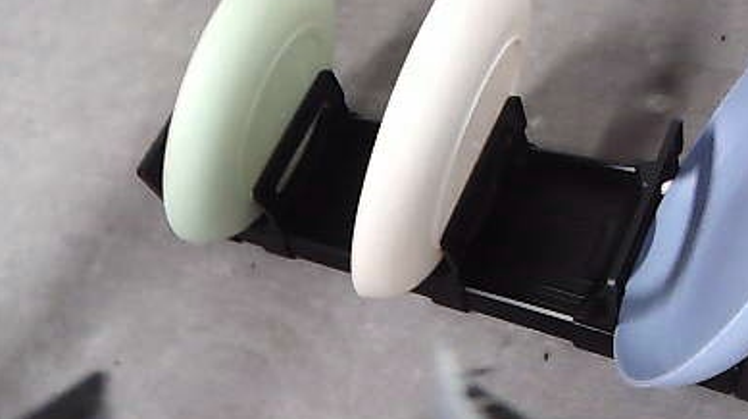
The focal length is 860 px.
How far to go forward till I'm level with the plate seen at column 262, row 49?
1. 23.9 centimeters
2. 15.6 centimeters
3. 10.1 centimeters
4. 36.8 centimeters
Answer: 4
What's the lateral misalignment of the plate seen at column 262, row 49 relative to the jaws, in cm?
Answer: left 0.9 centimeters
